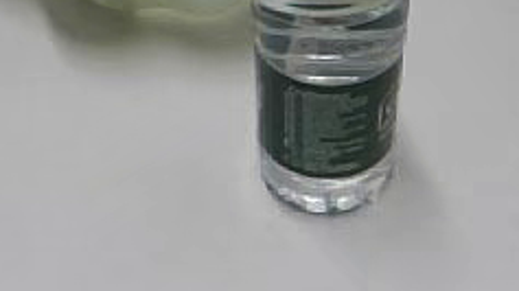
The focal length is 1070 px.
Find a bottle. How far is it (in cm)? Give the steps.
Position in the image: (329, 20)
Edge pixels: (252, 2), (408, 2)
Apparent size = 408 - 252 = 156 px
Actual size ≈ 5.5 cm
Depth = focal length * actual size / apparent size = 1070 * 5.5 / 156 = 37.7 cm
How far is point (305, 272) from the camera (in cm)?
43.2
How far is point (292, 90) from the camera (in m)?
0.400
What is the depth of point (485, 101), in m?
0.502
